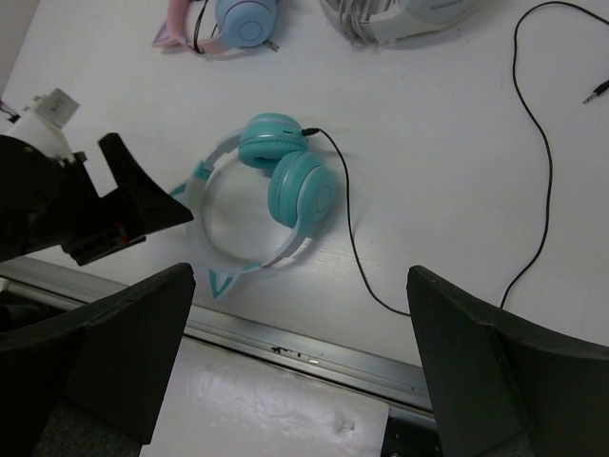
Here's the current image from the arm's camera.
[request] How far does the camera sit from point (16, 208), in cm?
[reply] I'd estimate 24.5 cm.
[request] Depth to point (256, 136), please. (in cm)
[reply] Roughly 42.7 cm.
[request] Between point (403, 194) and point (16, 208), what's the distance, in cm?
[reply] About 36.3 cm, straight-line.
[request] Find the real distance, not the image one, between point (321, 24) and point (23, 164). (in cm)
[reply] The distance is about 42.6 cm.
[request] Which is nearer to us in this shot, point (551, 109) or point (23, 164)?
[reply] Going with point (23, 164).
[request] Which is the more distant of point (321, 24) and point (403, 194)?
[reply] I think point (321, 24).
